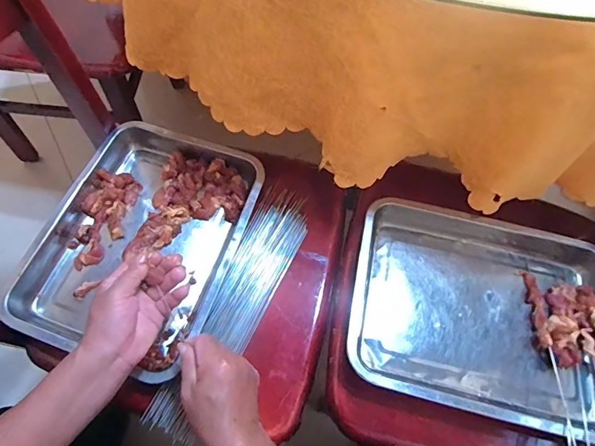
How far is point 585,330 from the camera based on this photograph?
0.563 m

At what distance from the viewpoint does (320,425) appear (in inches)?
35.86

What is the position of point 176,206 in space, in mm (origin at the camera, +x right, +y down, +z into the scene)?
(-182, -24, 581)

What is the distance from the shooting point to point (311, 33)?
1.456ft

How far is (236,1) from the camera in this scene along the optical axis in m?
0.434

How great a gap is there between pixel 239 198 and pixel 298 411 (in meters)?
0.311

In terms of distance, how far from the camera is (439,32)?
1.270 ft

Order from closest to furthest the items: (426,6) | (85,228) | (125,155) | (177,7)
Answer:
(426,6), (177,7), (85,228), (125,155)

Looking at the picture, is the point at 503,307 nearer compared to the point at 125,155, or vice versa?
the point at 503,307

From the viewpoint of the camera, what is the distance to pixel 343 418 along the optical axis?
0.500 metres

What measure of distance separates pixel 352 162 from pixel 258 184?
14.3 centimetres

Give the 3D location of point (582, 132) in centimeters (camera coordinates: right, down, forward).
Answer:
(32.5, -10.4, 47.8)

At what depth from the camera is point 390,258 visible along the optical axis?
0.587 metres

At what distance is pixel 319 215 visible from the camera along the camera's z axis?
2.123 feet

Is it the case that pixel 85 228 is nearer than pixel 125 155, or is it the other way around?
pixel 85 228

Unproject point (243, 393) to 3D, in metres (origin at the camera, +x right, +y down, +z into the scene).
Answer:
(-0.054, 0.170, 0.389)

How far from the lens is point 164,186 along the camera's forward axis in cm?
59.8

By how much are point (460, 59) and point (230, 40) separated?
261mm

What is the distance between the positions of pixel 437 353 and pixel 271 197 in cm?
31.8

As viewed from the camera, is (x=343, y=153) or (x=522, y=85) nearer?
(x=522, y=85)

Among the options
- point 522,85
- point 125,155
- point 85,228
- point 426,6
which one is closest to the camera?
point 426,6

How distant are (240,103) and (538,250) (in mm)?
497

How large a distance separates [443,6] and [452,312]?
0.377 m
